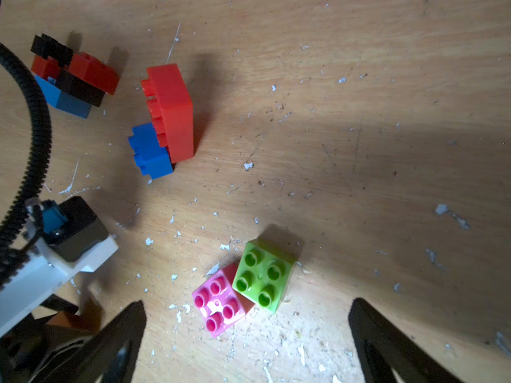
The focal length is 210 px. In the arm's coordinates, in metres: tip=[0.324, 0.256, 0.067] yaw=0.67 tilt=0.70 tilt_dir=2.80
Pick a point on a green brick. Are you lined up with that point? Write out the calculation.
Green brick: at (266, 265)
Spot straight below the gripper: (267, 287)
Error right in the image ≈ -0.001 m
Error up in the image ≈ 0.012 m
Image right, in the arm's axes = (cos(yaw), sin(yaw)) = (cos(0.67), sin(0.67)) = (0.784, 0.621)
Image up, in the arm's axes = (-sin(yaw), cos(yaw)) = (-0.621, 0.784)
Move = error right · image right + error up · image up = -0.001 · (0.784, 0.621) + 0.012 · (-0.621, 0.784) = (-0.008, 0.009) m
New position = tip + move = (0.324, 0.256) + (-0.008, 0.009) = (0.316, 0.265) m
Distance to move = √((-0.008)² + 0.009²) = 0.012 m
Lined up (within 0.02 m)? 0.012 < 0.02, so yes
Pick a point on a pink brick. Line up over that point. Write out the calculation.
Pink brick: at (222, 305)
Spot straight below the gripper: (267, 287)
Error right in the image ≈ -0.032 m
Error up in the image ≈ -0.015 m
Image right, in the arm's axes = (cos(yaw), sin(yaw)) = (cos(0.67), sin(0.67)) = (0.784, 0.621)
Image up, in the arm's axes = (-sin(yaw), cos(yaw)) = (-0.621, 0.784)
Move = error right · image right + error up · image up = -0.032 · (0.784, 0.621) + (-0.015) · (-0.621, 0.784) = (-0.016, -0.032) m
New position = tip + move = (0.324, 0.256) + (-0.016, -0.032) = (0.308, 0.224) m
Distance to move = √((-0.016)² + (-0.032)²) = 0.036 m
Lined up before the move (within 0.02 m)? 0.036 ≥ 0.02, so no
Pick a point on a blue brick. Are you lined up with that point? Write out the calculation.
Blue brick: at (151, 157)
Spot straight below the gripper: (267, 287)
Error right in the image ≈ -0.088 m
Error up in the image ≈ 0.081 m
Image right, in the arm's axes = (cos(yaw), sin(yaw)) = (cos(0.67), sin(0.67)) = (0.784, 0.621)
Image up, in the arm's axes = (-sin(yaw), cos(yaw)) = (-0.621, 0.784)
Move = error right · image right + error up · image up = -0.088 · (0.784, 0.621) + 0.081 · (-0.621, 0.784) = (-0.119, 0.009) m
New position = tip + move = (0.324, 0.256) + (-0.119, 0.009) = (0.205, 0.265) m
Distance to move = √((-0.119)² + 0.009²) = 0.119 m
Lined up (within 0.02 m)? 0.119 ≥ 0.02, so no
